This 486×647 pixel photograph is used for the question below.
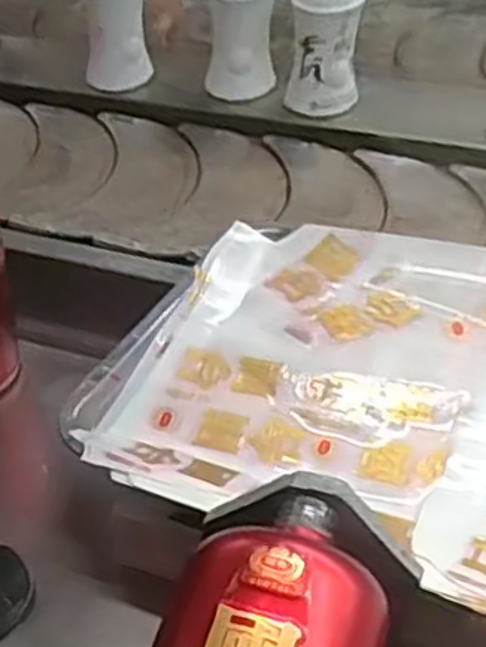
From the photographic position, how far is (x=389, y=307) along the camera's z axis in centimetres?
59.4

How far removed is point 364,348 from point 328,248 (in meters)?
0.095

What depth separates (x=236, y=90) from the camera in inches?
33.42

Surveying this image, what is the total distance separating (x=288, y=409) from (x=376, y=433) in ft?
0.168

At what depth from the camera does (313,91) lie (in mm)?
800

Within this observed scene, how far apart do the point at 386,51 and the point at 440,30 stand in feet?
0.197

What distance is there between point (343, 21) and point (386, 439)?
1.310ft

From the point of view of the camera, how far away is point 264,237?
642mm

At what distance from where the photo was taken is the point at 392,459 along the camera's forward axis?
49.4 centimetres

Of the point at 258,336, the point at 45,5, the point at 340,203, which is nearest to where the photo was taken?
the point at 258,336

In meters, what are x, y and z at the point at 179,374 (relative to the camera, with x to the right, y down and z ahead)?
(-0.039, 0.032, 0.543)

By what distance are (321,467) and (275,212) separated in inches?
11.78

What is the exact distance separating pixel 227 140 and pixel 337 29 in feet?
0.382

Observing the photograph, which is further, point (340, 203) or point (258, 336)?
point (340, 203)

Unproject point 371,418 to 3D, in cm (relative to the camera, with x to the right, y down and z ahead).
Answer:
(7.2, 5.6, 52.0)

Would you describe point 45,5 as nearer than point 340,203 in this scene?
No

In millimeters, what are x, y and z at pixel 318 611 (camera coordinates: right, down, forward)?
(29, 109, 328)

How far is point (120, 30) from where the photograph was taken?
0.832 meters

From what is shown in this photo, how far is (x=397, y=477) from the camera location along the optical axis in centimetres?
48.2

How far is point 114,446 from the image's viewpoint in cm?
47.1

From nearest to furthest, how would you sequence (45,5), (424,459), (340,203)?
(424,459) → (340,203) → (45,5)

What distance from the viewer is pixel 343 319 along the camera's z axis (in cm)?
58.7
